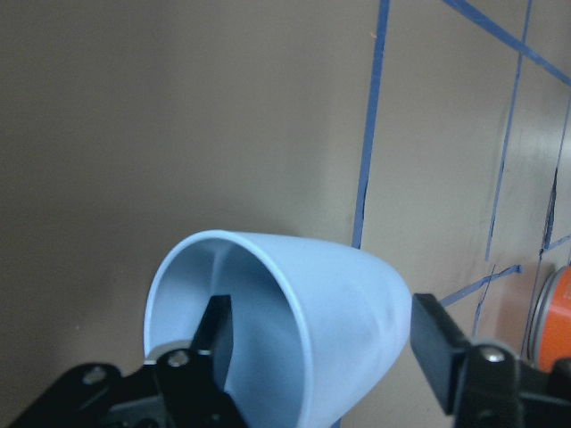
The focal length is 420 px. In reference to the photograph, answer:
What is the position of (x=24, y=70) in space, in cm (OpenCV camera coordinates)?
(-7.9, -4.2, 12.2)

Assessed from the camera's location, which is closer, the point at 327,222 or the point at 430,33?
the point at 327,222

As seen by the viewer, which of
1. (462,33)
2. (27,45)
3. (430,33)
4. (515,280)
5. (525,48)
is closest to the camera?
(27,45)

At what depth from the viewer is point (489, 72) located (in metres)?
0.359

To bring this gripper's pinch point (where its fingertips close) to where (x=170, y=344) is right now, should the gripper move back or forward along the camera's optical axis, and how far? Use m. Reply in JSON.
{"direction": "back", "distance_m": 0.031}

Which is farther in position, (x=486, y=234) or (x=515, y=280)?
(x=515, y=280)

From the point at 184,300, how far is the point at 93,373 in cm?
6.9

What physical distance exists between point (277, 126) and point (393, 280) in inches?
3.51

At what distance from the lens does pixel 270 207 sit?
0.204m

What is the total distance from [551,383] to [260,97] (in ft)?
0.486

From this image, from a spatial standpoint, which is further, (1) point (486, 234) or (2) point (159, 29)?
(1) point (486, 234)

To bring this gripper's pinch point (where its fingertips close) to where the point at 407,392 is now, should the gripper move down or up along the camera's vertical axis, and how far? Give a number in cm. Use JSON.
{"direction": "down", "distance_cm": 11.7}

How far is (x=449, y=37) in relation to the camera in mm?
298

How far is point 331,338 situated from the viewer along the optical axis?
0.421ft

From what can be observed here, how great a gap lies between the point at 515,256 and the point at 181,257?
480 mm

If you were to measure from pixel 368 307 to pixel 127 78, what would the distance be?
118mm

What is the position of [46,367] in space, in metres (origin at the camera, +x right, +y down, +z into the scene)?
(-0.084, 0.053, 0.142)

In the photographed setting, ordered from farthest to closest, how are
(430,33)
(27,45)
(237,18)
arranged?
(430,33), (237,18), (27,45)

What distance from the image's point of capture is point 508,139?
0.424 meters

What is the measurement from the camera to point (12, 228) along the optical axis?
0.419 ft

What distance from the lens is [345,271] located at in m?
0.155

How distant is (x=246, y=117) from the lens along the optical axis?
0.183m

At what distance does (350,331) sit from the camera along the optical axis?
0.455ft

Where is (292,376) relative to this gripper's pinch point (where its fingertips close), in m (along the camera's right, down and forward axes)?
(-0.012, 0.034, 0.026)

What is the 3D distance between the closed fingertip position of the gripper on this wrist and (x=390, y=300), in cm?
3.3

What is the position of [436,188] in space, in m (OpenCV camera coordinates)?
(0.113, -0.019, 0.328)

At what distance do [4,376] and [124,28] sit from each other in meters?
0.121
